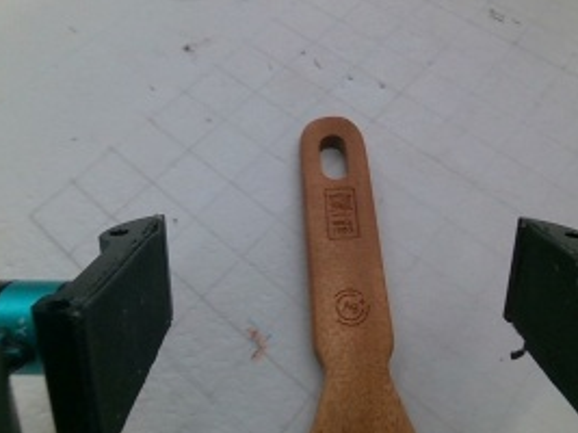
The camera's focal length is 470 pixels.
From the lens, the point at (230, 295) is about 16.0 centimetres away.
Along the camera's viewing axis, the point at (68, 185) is 18.2 centimetres out.
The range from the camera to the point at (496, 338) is 15.2 centimetres.
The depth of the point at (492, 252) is 16.6 centimetres.
